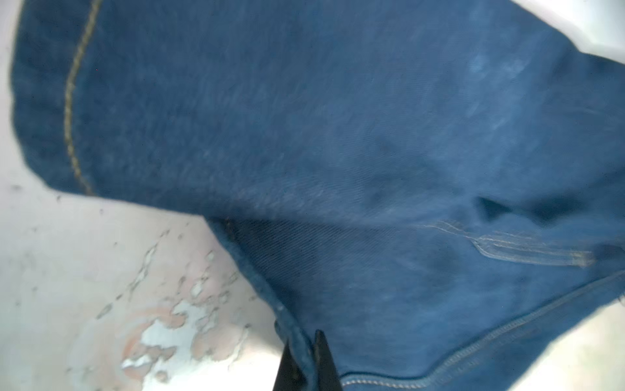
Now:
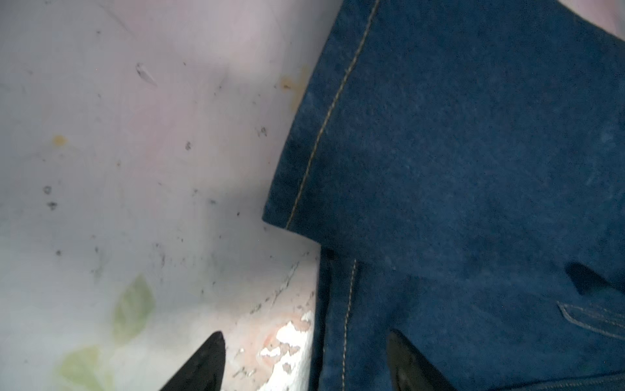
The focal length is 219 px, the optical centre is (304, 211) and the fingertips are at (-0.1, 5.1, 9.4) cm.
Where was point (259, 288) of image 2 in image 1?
[105, 285]
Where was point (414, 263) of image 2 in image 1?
[299, 207]
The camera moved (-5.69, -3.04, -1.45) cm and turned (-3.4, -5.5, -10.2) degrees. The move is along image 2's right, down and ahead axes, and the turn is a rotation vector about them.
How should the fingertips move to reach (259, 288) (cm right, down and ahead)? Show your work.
Same point in image 1: (105, 285)
Lens distortion: small
With the camera's turn undone = (105, 285) rotated by (3.4, 5.5, 10.2) degrees = (135, 235)
Parallax in x = 135 - 259 = -124 px
Pixels from centre = 135 - 304 = -169 px
Depth = (focal length * move right - pixels from centre * move ahead) / parallax = (219 * (-5.69) - (-169) * (-1.45)) / (-124) = (-1246.11 - 245.05) / (-124) = -1491.16 / (-124) = 12.0 cm
Right of the camera ~ -2.5 cm
Down from the camera ~ 3.9 cm
From the fingertips = (right, down, depth) - fingertips = (-2.5, 3.9, 12.0) - (-0.1, 5.1, 9.4) = (-2.4, -1.2, 2.6) cm
Between the fingers? no
